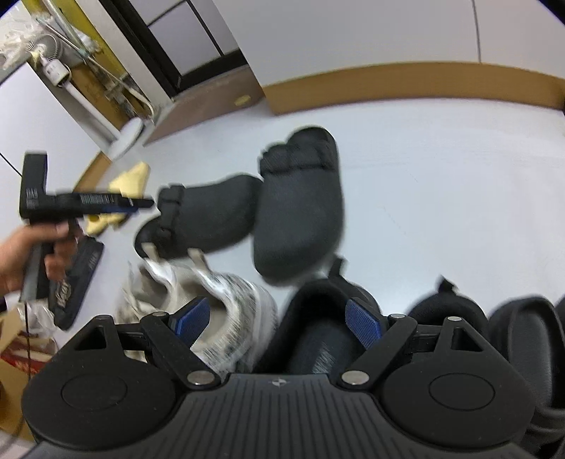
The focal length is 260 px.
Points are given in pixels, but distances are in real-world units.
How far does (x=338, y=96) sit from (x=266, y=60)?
0.18 m

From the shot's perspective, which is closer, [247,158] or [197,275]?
[197,275]

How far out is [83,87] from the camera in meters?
0.88

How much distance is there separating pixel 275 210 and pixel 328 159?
108 millimetres

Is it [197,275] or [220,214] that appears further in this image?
[220,214]

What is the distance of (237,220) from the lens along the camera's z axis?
0.37 metres

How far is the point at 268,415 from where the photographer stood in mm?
45

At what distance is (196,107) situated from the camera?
36.19 inches

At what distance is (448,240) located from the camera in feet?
0.94

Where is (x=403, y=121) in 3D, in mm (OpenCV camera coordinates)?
(235, -226, 431)

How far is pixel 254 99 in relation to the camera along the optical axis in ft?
2.37

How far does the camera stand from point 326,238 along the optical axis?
308mm

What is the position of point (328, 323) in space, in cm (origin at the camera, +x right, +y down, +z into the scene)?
(4.6, 8.2, 24.2)

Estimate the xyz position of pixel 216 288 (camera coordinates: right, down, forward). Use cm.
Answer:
(-6.5, 4.9, 25.4)

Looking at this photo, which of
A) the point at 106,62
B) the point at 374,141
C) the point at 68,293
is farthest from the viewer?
the point at 106,62

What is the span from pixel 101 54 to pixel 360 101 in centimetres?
131.3

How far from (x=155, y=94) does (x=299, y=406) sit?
58.80 inches

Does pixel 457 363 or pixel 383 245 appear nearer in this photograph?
pixel 457 363

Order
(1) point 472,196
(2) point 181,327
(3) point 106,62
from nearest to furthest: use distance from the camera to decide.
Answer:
(2) point 181,327 < (1) point 472,196 < (3) point 106,62

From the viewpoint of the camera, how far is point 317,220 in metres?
0.32

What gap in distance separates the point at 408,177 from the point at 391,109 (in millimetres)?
202

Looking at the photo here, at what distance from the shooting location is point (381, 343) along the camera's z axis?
7.3cm

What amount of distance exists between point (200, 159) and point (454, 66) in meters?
0.64
